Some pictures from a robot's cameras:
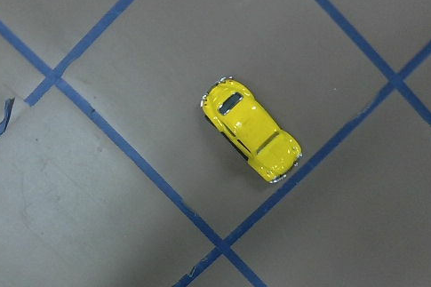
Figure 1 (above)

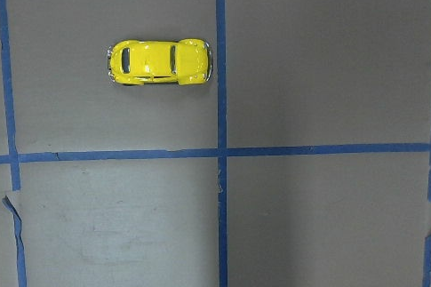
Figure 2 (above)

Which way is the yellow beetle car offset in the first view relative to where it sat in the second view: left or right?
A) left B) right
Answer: B)
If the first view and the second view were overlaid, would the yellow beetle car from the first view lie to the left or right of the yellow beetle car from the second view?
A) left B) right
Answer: B)
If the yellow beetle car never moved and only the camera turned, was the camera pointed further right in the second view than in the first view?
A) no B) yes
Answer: B)
